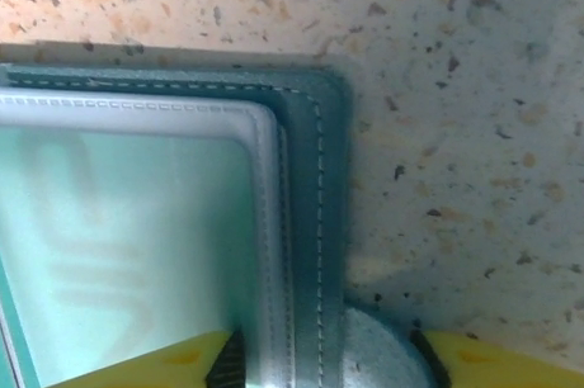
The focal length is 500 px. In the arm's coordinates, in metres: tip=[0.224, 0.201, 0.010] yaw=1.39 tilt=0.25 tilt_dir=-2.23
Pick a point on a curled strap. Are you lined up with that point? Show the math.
Curled strap: pixel (375, 370)
Spot straight below the gripper: (326, 355)
Offset right in the image ≈ 0.010 m
Offset up in the image ≈ 0.001 m
Image right, in the arm's axes = (cos(yaw), sin(yaw)) = (cos(1.39), sin(1.39)) = (0.180, 0.984)
Image up, in the arm's axes = (-sin(yaw), cos(yaw)) = (-0.984, 0.180)
Move = offset right * image right + offset up * image up = 0.010 * (0.180, 0.984) + 0.001 * (-0.984, 0.180) = (0.001, 0.010) m
New position = tip + move = (0.224, 0.201) + (0.001, 0.010) = (0.225, 0.211) m
Distance to move = sqrt(0.001^2 + 0.010^2) = 0.010 m
Lined up (within 0.02 m)? 0.010 < 0.02, so yes
